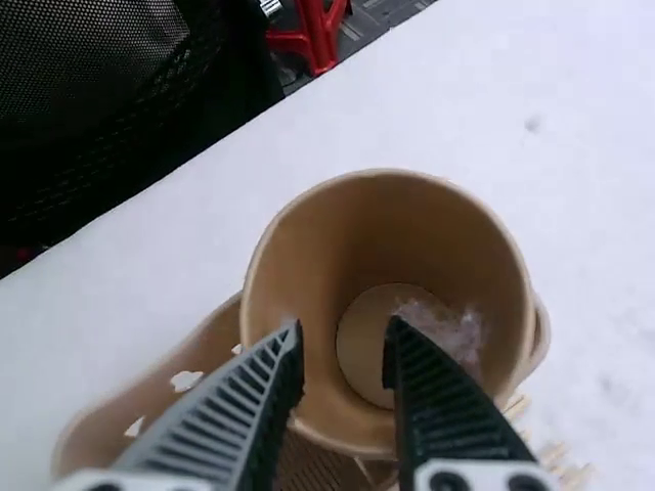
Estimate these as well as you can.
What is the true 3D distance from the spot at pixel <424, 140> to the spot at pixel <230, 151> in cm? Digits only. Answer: 16
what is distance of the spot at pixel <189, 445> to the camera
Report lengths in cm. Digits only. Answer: 9
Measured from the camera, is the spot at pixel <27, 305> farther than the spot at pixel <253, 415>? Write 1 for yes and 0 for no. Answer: 1
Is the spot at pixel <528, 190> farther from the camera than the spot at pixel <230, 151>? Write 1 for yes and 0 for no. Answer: 0
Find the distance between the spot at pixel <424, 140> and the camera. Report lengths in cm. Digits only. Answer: 37
